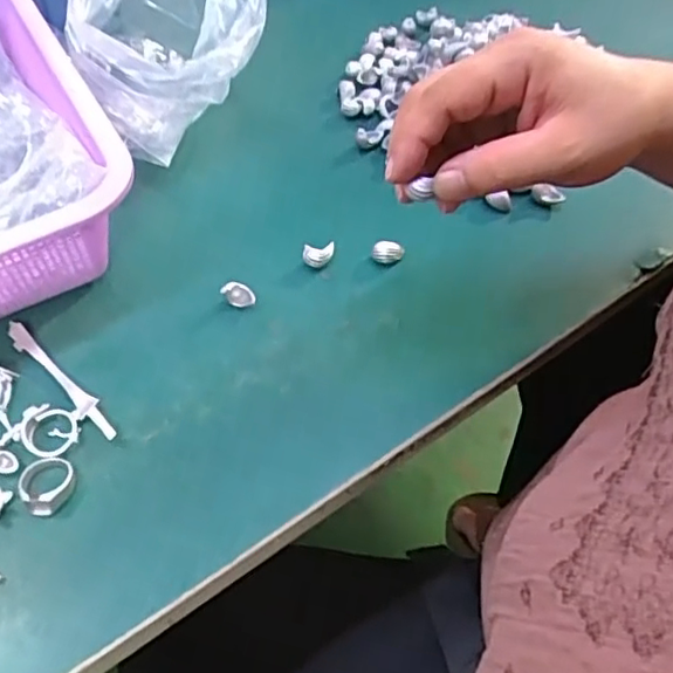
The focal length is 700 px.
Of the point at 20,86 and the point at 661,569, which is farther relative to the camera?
the point at 20,86

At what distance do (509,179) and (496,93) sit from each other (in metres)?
0.036

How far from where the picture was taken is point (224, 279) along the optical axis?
40.3cm

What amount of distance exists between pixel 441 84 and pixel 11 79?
1.046 ft

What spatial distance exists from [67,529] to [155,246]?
17.7cm

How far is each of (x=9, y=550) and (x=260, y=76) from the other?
37.9 centimetres

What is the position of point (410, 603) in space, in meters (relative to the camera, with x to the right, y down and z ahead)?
(0.044, 0.163, 0.442)

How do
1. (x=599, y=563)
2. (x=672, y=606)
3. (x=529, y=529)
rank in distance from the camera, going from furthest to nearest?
(x=529, y=529) > (x=599, y=563) > (x=672, y=606)

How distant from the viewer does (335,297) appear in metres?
0.395

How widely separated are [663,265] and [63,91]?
355 millimetres

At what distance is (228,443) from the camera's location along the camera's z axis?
13.38 inches

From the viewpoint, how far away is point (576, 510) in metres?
0.247

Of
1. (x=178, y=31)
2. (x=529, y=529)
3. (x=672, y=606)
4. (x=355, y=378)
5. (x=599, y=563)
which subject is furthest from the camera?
(x=178, y=31)

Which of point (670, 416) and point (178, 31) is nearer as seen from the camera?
point (670, 416)

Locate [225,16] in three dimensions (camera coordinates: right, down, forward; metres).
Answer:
(-0.071, -0.205, 0.433)

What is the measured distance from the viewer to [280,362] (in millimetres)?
368

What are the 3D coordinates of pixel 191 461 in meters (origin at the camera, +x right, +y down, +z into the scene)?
(-0.070, 0.060, 0.333)

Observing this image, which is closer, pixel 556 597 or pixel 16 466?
pixel 556 597

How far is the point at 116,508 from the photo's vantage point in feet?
1.048

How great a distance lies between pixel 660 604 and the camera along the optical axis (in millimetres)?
191

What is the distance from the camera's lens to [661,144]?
30.9 cm

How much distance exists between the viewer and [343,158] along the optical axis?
18.19 inches

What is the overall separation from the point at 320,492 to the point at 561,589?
0.130 m
